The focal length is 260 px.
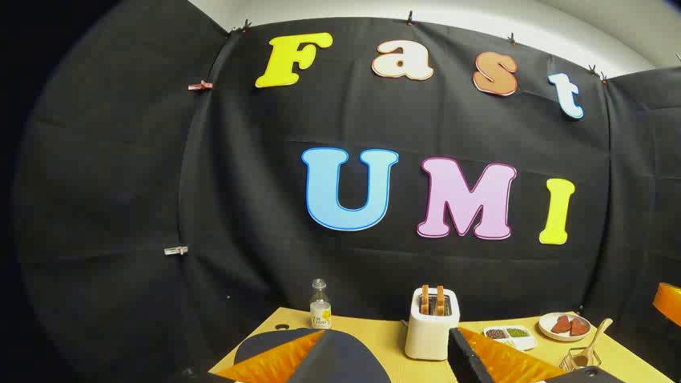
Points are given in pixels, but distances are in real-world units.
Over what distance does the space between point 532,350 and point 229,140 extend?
127.0 cm

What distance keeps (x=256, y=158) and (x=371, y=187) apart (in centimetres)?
43.0

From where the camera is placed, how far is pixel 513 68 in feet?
2.513

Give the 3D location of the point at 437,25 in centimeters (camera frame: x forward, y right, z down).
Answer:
(83.2, 36.1, -84.3)

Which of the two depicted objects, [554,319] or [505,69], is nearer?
[554,319]

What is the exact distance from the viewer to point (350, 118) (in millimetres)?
861

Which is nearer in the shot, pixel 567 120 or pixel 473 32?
pixel 567 120

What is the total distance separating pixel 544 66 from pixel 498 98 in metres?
0.381

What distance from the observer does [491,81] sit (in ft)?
2.579

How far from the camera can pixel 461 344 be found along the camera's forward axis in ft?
0.312

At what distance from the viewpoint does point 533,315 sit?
643 mm

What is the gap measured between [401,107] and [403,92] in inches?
2.88

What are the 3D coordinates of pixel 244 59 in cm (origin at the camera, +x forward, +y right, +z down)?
(95.0, -46.0, -66.9)

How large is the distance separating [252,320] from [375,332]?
1.573ft

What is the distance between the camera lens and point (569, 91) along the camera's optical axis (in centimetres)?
69.3

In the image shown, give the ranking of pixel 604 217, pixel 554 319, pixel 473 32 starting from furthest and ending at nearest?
pixel 473 32 > pixel 604 217 > pixel 554 319

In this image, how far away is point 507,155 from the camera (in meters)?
0.750

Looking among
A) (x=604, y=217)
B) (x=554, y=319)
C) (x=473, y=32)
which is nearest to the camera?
(x=554, y=319)

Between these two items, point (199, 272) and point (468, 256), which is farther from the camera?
point (199, 272)

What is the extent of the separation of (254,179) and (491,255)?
87.0 cm

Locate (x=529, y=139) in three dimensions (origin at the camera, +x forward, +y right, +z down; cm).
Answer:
(73.7, 67.4, -24.4)

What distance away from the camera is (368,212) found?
80.8 cm

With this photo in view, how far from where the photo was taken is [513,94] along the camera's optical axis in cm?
77.5
